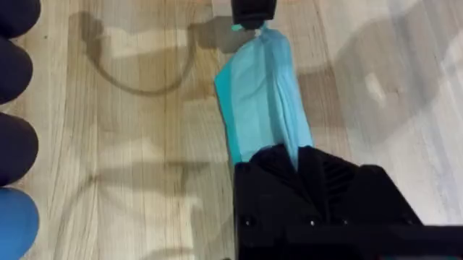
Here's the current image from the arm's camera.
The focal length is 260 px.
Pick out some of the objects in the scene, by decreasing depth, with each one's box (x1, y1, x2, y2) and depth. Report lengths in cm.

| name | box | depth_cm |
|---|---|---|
| black cup | [0, 113, 38, 186] | 25.1 |
| blue cup | [0, 188, 39, 260] | 23.7 |

